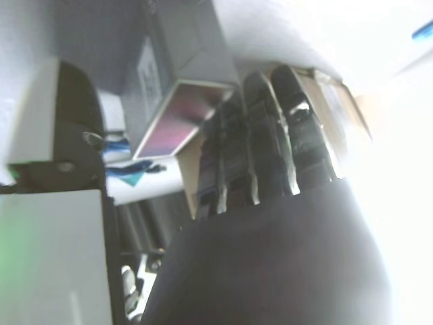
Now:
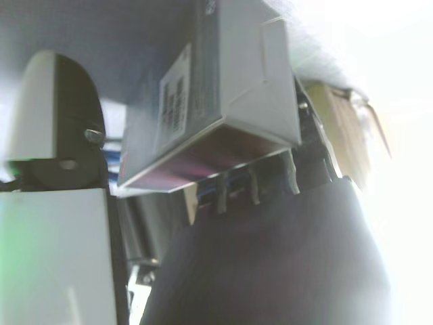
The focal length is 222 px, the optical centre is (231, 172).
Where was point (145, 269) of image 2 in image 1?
[153, 257]
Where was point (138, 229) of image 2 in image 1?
[152, 231]
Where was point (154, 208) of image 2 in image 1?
[166, 210]
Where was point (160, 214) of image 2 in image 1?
[171, 215]
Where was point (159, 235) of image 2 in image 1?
[172, 235]
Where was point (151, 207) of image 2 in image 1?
[163, 209]
